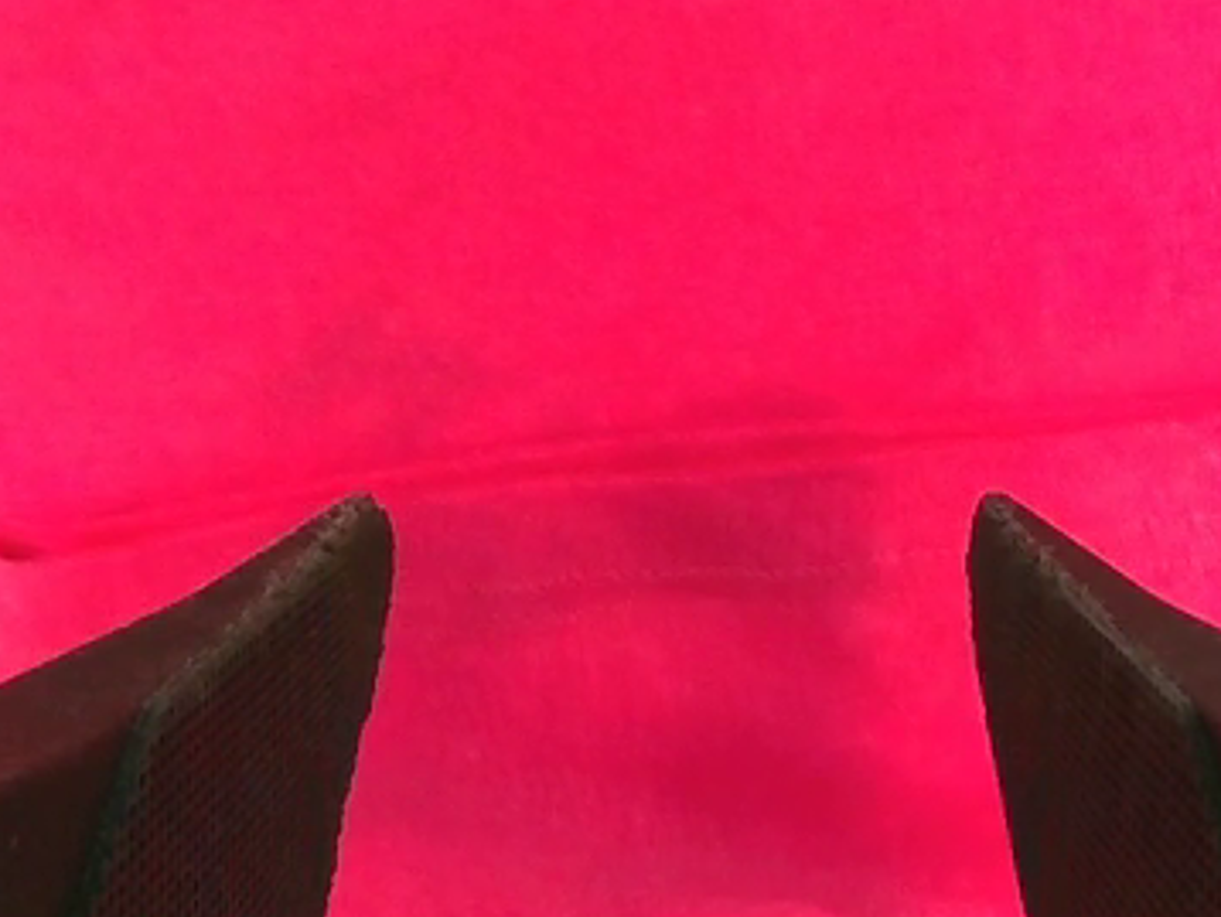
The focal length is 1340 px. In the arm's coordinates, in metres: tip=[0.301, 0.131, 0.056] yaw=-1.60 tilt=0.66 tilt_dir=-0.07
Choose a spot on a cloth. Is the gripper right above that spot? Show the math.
Cloth: at (673, 59)
Going straight down, the gripper lands at: (669, 425)
Error right in the image ≈ 0.001 m
Error up in the image ≈ 0.051 m
Image right, in the arm's axes = (cos(yaw), sin(yaw)) = (cos(-1.60), sin(-1.60)) = (-0.029, -1.000)
Image up, in the arm's axes = (-sin(yaw), cos(yaw)) = (1.000, -0.029)
Move = error right × image right + error up × image up = 0.001 × (-0.029, -1.000) + 0.051 × (1.000, -0.029) = (0.051, -0.002) m
Target = tip + move = (0.301, 0.131) + (0.051, -0.002) = (0.352, 0.129) m
Distance to move = √(0.051² + (-0.002)²) = 0.051 m
Lined up (within 0.02 m)? 0.051 ≥ 0.02, so no
